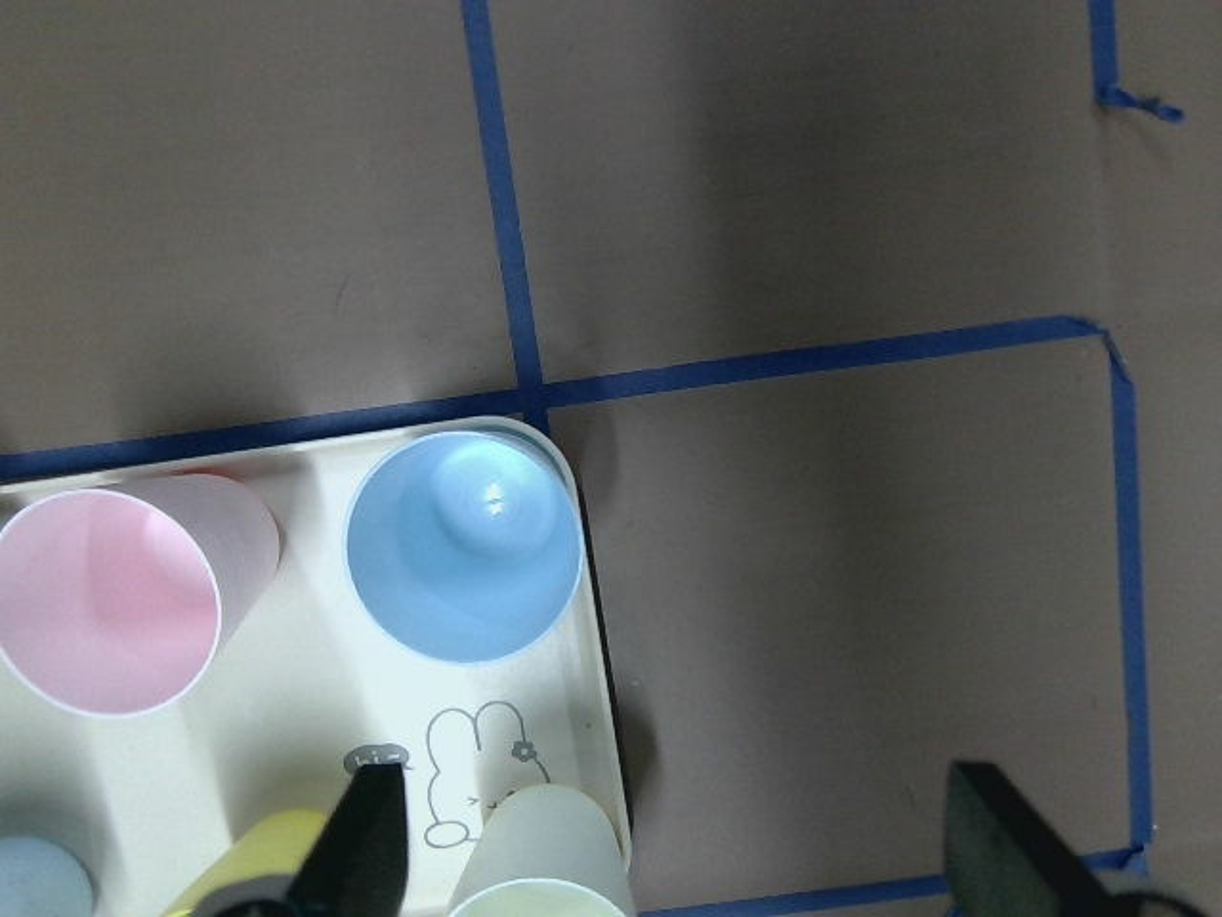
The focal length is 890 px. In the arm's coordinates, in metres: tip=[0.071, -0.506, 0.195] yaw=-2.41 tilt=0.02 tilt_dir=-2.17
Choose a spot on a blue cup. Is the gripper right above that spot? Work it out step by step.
Blue cup: pixel (464, 520)
Where the gripper would land: (641, 544)
Offset right in the image ≈ -0.073 m
Offset up in the image ≈ 0.013 m
Image right, in the arm's axes = (cos(yaw), sin(yaw)) = (cos(-2.41), sin(-2.41)) = (-0.744, -0.668)
Image up, in the arm's axes = (-sin(yaw), cos(yaw)) = (0.668, -0.744)
Move = offset right × image right + offset up × image up = -0.073 × (-0.744, -0.668) + 0.013 × (0.668, -0.744) = (0.063, 0.039) m
Target = tip + move = (0.071, -0.506) + (0.063, 0.039) = (0.134, -0.467) m
Length of the move = √(0.063² + 0.039²) = 0.074 m
Lined up (within 0.02 m)? 0.074 ≥ 0.02, so no
